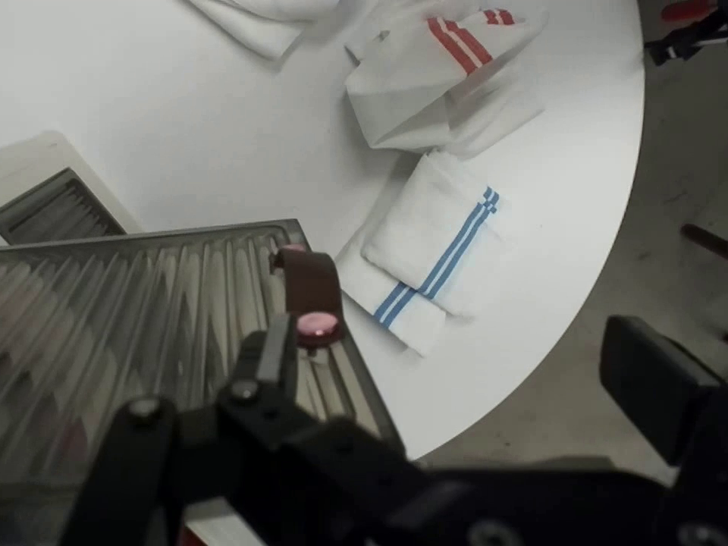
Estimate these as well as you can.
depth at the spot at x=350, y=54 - 59.9 centimeters
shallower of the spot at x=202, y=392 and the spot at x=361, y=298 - The spot at x=202, y=392
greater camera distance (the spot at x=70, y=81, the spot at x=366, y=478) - The spot at x=70, y=81
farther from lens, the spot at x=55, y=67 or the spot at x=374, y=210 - The spot at x=374, y=210
